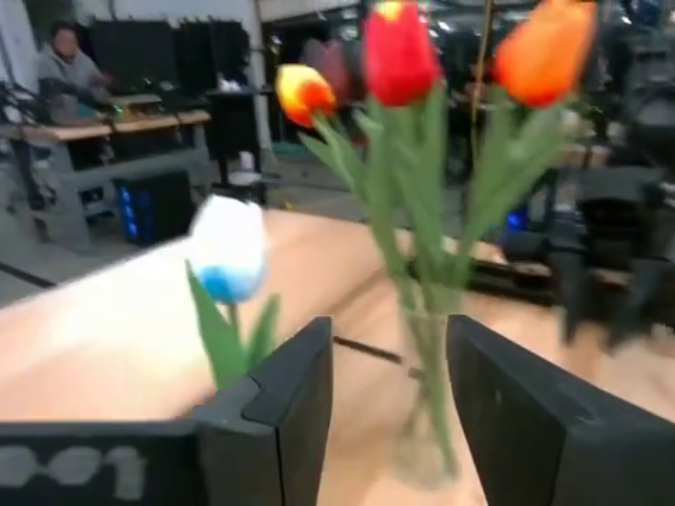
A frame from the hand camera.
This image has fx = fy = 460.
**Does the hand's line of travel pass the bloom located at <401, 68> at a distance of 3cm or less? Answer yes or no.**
No

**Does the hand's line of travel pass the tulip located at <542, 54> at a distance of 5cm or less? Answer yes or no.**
No

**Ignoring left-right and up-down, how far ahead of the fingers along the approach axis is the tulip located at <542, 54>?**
About 11.6cm along the axis.

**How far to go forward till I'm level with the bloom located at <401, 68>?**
13.7cm more.

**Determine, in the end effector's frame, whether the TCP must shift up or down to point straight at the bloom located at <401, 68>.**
Go up.

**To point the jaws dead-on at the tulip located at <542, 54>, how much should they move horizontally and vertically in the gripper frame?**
The gripper should go 7.0cm right and 7.1cm up.

